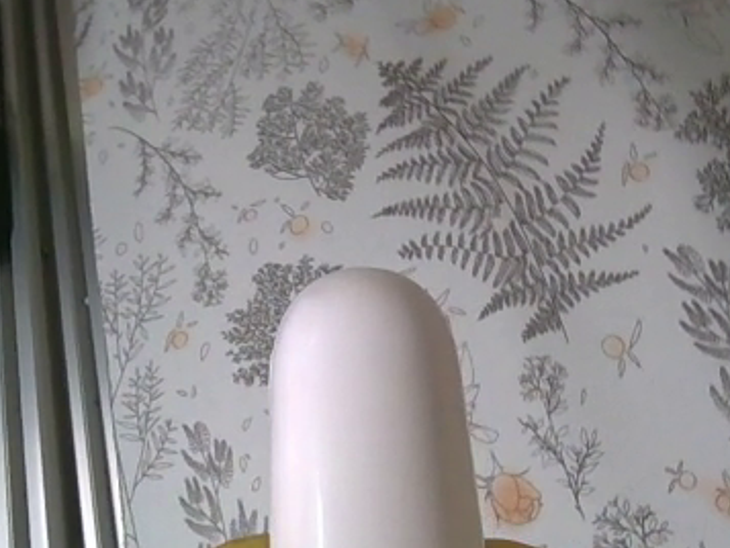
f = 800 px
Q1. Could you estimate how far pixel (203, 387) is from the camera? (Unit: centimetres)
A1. 33.5 cm.

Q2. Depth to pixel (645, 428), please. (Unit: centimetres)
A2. 27.4 cm.

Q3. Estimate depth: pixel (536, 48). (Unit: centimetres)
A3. 35.5 cm.

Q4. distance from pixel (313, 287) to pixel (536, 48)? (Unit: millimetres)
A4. 293 mm.

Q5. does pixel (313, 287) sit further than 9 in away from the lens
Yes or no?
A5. No.

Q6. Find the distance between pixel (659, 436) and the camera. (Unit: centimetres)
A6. 27.1 cm.

